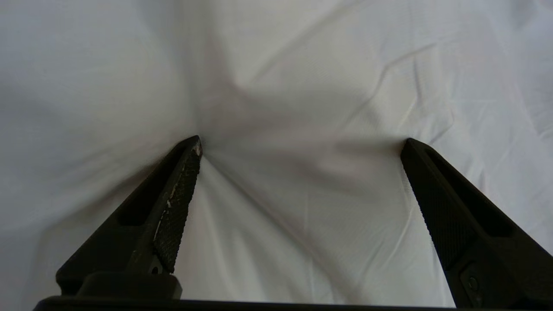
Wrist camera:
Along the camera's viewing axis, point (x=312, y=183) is 139 mm out.
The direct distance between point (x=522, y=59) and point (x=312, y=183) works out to 177 mm.
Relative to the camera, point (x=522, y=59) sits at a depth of 190 mm.
